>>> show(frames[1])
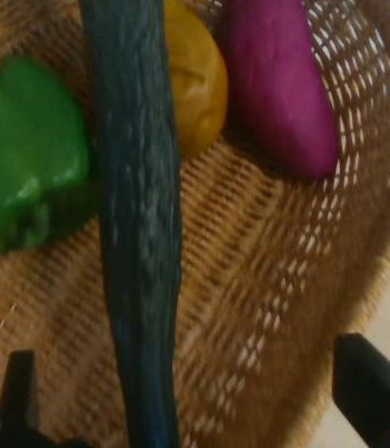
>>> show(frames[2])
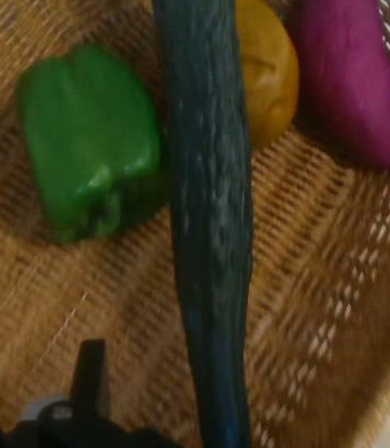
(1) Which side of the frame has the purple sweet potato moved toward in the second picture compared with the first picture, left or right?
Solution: right
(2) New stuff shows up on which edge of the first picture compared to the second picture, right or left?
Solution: right
